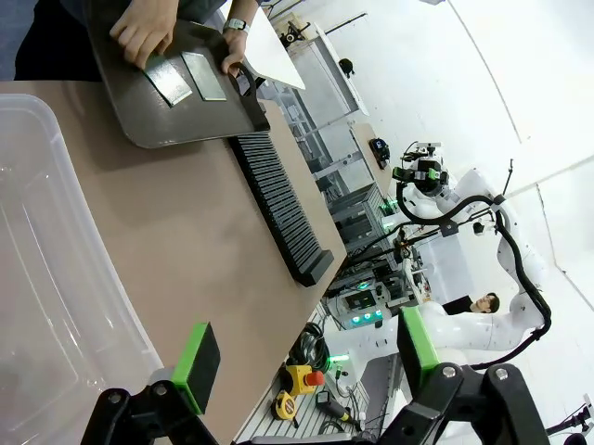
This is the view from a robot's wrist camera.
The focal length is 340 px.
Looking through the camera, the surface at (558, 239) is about 368.3 centimetres away.
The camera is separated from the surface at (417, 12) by 353.4 centimetres.
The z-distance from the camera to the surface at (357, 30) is 389.2 centimetres.
